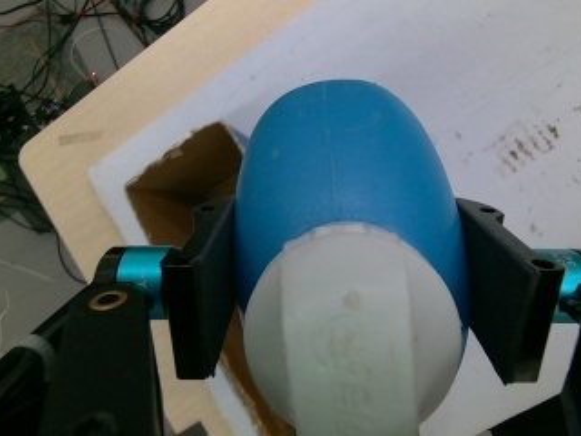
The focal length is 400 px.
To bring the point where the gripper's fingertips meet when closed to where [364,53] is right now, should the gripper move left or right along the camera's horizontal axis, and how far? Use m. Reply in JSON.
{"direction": "right", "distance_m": 0.068}

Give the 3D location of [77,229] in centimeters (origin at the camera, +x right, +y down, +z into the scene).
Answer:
(-28.7, 1.6, 54.2)

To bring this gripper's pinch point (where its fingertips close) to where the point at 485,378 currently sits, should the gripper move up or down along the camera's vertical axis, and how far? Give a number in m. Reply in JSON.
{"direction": "down", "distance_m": 0.168}

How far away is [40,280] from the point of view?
4.475 feet

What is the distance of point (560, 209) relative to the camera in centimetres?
39.8

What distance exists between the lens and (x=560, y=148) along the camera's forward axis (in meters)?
0.396

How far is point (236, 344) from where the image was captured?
338 millimetres

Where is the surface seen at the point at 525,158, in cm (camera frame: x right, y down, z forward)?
(24.9, -6.2, 40.3)

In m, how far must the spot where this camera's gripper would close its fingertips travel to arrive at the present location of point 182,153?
0.238

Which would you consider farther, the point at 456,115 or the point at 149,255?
the point at 456,115

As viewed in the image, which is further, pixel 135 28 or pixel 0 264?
pixel 0 264

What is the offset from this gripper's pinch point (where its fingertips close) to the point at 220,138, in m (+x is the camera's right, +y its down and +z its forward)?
(-0.074, -0.074, 0.225)

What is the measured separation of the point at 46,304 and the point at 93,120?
3.578ft

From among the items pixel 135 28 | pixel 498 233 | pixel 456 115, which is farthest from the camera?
pixel 135 28

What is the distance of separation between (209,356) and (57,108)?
1.451 meters

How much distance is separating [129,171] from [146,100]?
94 millimetres

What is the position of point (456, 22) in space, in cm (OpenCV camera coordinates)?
(17.9, -21.1, 41.5)

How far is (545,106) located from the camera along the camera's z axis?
39.8cm

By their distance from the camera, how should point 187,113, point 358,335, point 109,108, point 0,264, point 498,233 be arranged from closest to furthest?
point 358,335, point 498,233, point 187,113, point 109,108, point 0,264

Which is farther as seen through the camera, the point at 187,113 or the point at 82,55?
the point at 82,55

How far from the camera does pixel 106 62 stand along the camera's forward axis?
4.138 ft

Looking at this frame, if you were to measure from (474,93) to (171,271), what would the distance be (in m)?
0.426

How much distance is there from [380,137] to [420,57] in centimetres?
38.6

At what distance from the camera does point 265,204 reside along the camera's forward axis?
9.1cm

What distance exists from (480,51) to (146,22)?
3.696 feet

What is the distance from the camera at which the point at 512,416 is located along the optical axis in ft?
1.361

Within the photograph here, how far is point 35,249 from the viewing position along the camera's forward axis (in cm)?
136.2
